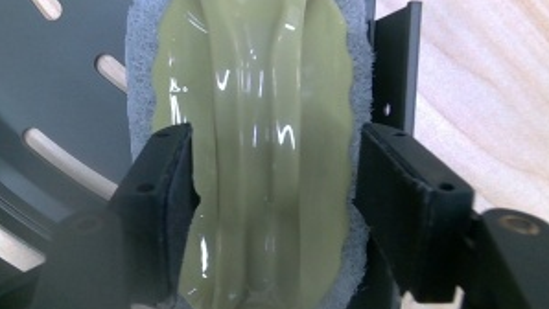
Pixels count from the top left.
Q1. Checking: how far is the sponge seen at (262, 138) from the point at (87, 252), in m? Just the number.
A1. 0.046

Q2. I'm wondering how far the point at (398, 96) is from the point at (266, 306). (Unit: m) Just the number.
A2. 0.073

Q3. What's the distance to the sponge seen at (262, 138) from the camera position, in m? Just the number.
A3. 0.092

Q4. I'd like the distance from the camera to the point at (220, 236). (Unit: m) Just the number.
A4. 0.097

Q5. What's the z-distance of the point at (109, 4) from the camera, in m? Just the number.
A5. 0.141

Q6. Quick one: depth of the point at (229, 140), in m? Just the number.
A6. 0.092

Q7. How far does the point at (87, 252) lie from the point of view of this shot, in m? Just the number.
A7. 0.060

